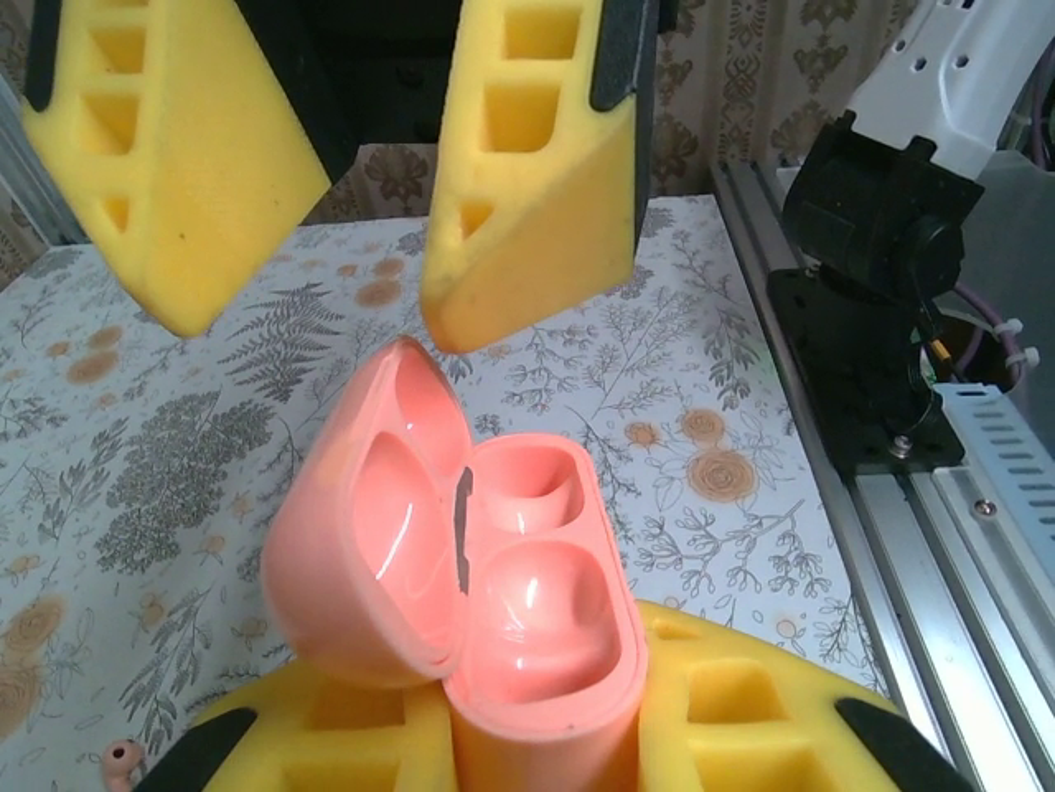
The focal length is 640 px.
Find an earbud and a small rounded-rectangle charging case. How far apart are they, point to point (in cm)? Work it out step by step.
Earbud: pixel (122, 754), depth ≈ 28.3 cm
Small rounded-rectangle charging case: pixel (431, 556), depth ≈ 7.0 cm
Gap across the image ≈ 22.2 cm
Depth gap = 28.3 - 7.0 = 21.3 cm
Distance = √(gap across the image² + depth gap²) = √(22.2² + 21.3²) = 30.8 cm
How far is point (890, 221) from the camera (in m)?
0.32
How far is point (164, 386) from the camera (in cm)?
49.3
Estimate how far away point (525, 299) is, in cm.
9.5
